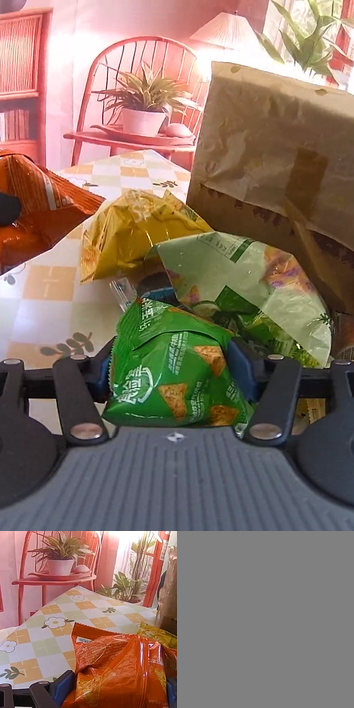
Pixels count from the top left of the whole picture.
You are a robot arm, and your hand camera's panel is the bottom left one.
Pixel (x=159, y=637) is how far from the camera, in m? Answer in JSON.
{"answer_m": 0.273}

The orange snack bag near (x=117, y=675) is how far from the camera, in m? Answer in JSON.
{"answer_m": 0.109}

Pixel (x=101, y=585) is how far from the camera, in m? Answer in JSON.
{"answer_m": 1.034}

Pixel (x=46, y=544) is how far from the camera, in m? Answer in JSON.
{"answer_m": 0.787}

Pixel (x=66, y=573) is how far from the camera, in m? Answer in JSON.
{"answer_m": 0.903}

Pixel (x=12, y=574) is how far from the camera, in m? Answer in JSON.
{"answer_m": 0.797}

what depth is pixel (x=104, y=573) at
(Unit: m) Answer in JSON.
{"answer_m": 1.002}

please estimate depth for pixel (x=38, y=701)
(Unit: m) Answer in JSON.
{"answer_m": 0.076}

